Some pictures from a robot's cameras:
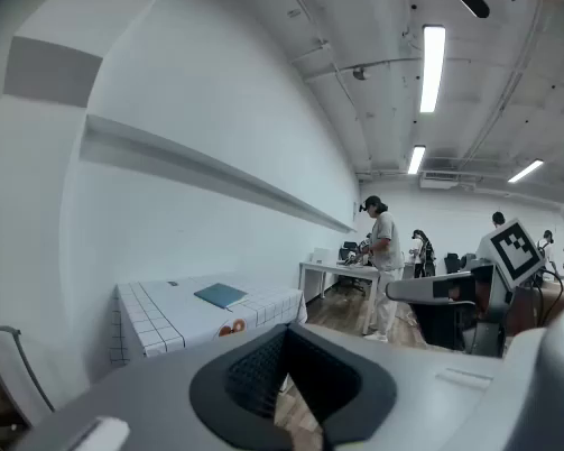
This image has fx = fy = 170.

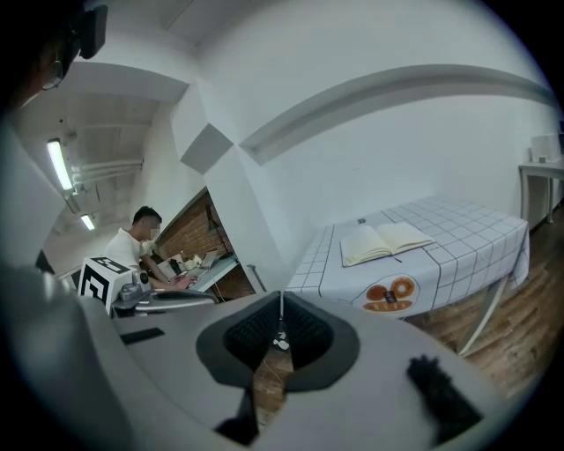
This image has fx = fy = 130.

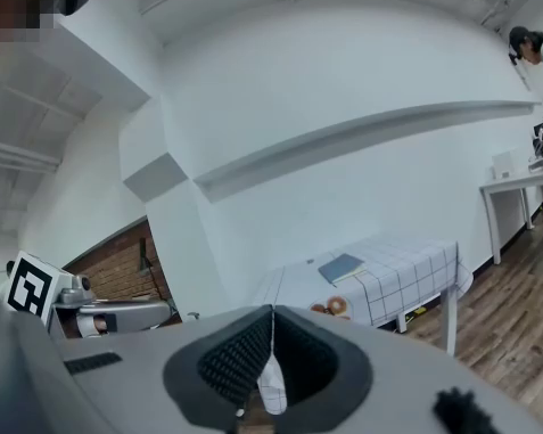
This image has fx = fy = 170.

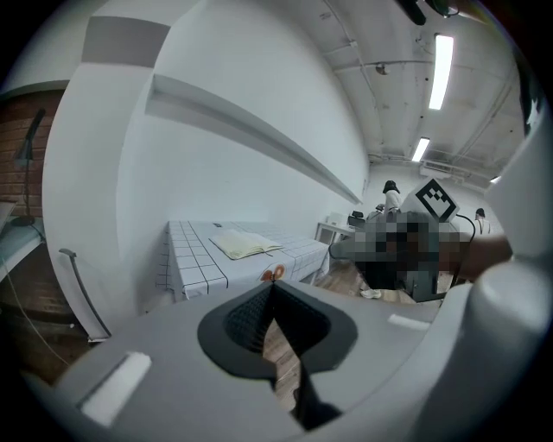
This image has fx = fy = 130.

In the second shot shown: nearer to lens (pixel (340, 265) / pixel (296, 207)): pixel (340, 265)
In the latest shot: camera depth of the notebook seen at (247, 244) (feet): 1.7
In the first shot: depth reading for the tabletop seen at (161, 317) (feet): 1.5
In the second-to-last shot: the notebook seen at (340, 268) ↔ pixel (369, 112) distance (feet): 3.1
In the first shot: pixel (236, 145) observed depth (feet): 3.4
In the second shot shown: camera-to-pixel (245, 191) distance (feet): 2.6
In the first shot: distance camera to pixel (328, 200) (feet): 8.3
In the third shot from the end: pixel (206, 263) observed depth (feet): 3.5
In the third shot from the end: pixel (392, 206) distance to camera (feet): 2.2
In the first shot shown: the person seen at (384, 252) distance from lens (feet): 5.0
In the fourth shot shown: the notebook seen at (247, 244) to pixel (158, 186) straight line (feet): 1.9
